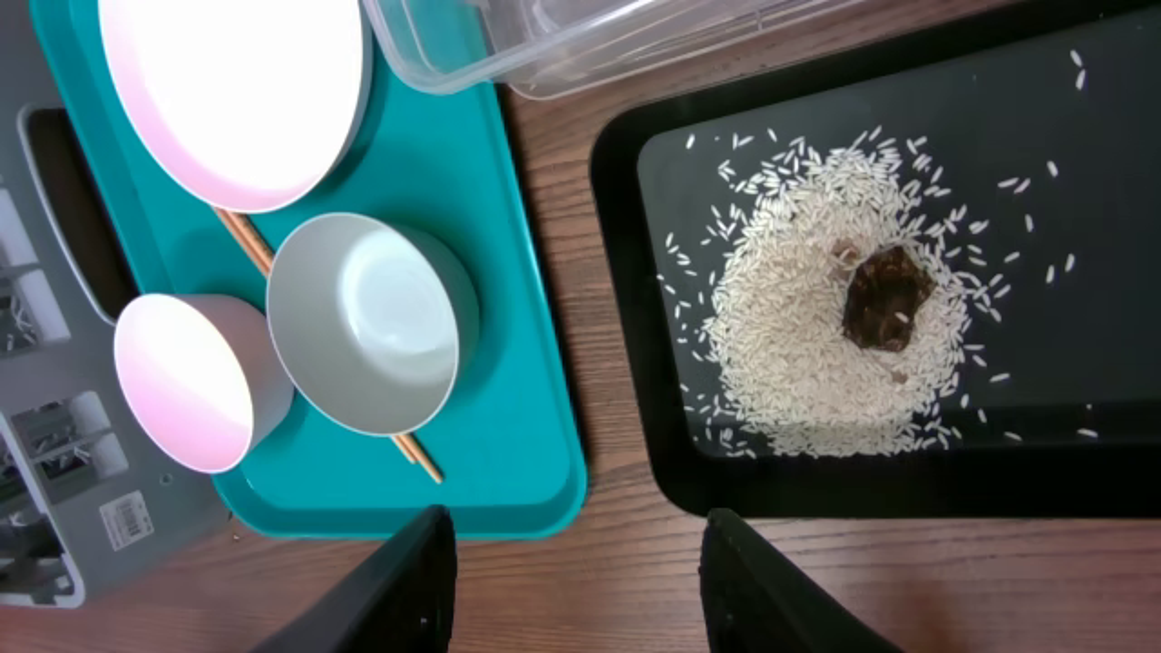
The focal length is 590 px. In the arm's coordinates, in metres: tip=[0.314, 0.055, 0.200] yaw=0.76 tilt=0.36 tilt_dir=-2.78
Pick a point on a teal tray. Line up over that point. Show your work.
Teal tray: at (323, 483)
Where the gripper would land: (718, 280)
Error right in the picture ≈ -0.262 m
Error up in the picture ≈ -0.169 m
Picture right, in the arm's axes = (cos(yaw), sin(yaw)) = (cos(0.76), sin(0.76)) = (0.725, 0.689)
Picture up, in the arm's axes = (-sin(yaw), cos(yaw)) = (-0.689, 0.725)
Move = error right × picture right + error up × picture up = -0.262 × (0.725, 0.689) + (-0.169) × (-0.689, 0.725) = (-0.074, -0.303) m
Target = tip + move = (0.314, 0.055) + (-0.074, -0.303) = (0.240, -0.248) m
Length of the move = √((-0.074)² + (-0.303)²) = 0.312 m
Lined up before moving (within 0.02 m)? 0.312 ≥ 0.02, so no
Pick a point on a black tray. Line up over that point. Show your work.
Black tray: at (1065, 474)
Where the gripper would land: (718, 280)
Error right in the picture ≈ 0.147 m
Error up in the picture ≈ -0.066 m
Picture right, in the arm's axes = (cos(yaw), sin(yaw)) = (cos(0.76), sin(0.76)) = (0.725, 0.689)
Picture up, in the arm's axes = (-sin(yaw), cos(yaw)) = (-0.689, 0.725)
Move = error right × picture right + error up × picture up = 0.147 × (0.725, 0.689) + (-0.066) × (-0.689, 0.725) = (0.152, 0.053) m
Target = tip + move = (0.314, 0.055) + (0.152, 0.053) = (0.466, 0.108) m
Length of the move = √(0.152² + 0.053²) = 0.161 m
Lined up before moving (within 0.02 m)? 0.161 ≥ 0.02, so no
